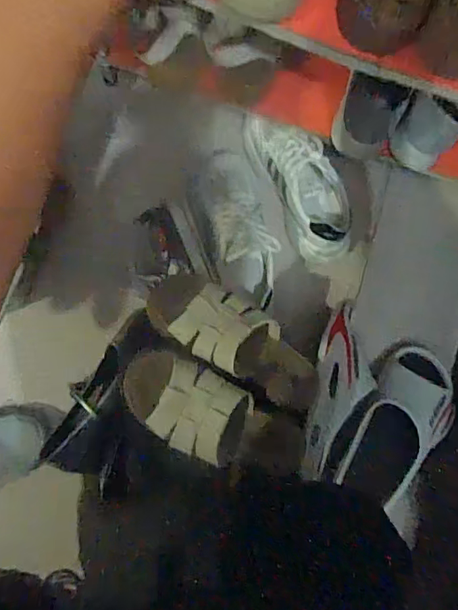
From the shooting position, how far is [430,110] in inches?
24.96

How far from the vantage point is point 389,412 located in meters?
0.668

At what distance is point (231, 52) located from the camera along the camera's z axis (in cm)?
63.5

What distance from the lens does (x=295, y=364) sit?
62.9cm

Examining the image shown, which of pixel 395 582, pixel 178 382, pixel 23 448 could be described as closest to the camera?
pixel 178 382

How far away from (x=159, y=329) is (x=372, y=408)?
319 mm

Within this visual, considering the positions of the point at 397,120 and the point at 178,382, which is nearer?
the point at 178,382

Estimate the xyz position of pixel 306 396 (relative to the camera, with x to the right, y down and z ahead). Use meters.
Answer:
(0.103, 0.120, 0.640)

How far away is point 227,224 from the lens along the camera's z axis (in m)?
0.643

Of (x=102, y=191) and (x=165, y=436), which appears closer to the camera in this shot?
(x=165, y=436)

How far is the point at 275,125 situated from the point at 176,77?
0.168 metres

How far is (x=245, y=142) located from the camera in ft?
2.401

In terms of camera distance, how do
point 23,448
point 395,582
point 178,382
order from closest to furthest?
1. point 178,382
2. point 395,582
3. point 23,448

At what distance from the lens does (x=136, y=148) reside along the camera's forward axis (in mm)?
736

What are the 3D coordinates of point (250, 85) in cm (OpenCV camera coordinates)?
(3.2, -32.5, 71.8)

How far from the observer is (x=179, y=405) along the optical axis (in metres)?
0.545

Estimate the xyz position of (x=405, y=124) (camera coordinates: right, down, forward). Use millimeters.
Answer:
(237, -243, 652)

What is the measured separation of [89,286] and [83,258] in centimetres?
4.4

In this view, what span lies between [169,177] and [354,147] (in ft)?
0.932

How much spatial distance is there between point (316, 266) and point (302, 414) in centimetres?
23.8

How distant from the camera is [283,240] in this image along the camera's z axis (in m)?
0.760

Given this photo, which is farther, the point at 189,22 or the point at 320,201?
the point at 320,201

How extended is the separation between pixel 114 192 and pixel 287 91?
0.984 feet
